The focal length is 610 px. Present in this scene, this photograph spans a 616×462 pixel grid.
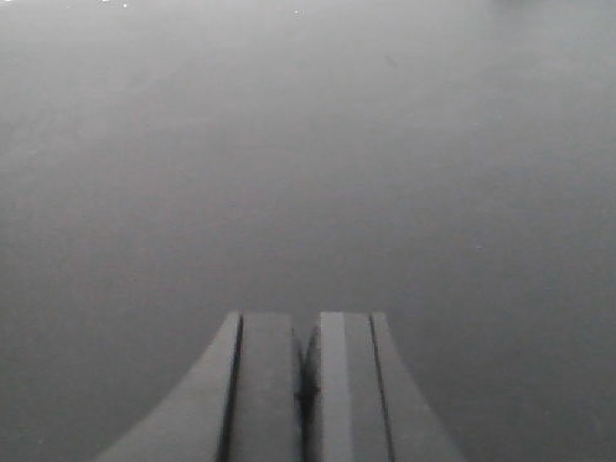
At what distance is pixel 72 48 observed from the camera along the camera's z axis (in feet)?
2.069

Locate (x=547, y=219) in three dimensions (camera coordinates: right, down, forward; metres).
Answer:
(0.135, -0.006, 0.348)

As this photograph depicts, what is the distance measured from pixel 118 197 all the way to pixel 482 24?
403 millimetres

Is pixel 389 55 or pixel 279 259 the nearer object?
pixel 279 259

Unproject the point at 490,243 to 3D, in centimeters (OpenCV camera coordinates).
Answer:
(9.9, 0.7, 33.5)

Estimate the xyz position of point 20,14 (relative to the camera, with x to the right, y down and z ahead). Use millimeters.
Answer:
(-341, -258, 723)

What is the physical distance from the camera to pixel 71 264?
34.8cm

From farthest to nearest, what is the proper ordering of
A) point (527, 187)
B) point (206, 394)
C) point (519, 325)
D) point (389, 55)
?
point (389, 55)
point (527, 187)
point (519, 325)
point (206, 394)

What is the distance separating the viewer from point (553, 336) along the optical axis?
0.915 feet

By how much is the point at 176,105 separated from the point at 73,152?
9.5 centimetres

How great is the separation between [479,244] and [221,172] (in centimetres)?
17.9

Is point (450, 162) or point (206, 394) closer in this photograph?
point (206, 394)

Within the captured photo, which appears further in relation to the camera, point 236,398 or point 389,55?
point 389,55

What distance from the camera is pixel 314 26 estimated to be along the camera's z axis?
2.093ft

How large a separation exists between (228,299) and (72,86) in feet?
1.100

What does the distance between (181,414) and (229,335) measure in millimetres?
24

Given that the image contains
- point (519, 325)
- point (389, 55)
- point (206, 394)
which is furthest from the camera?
point (389, 55)

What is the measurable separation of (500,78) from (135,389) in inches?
14.86

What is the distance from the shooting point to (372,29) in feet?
2.023

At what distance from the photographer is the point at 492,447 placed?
0.236 metres

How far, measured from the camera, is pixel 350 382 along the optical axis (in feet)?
0.309

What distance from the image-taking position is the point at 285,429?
87mm

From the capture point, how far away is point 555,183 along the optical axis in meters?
0.375
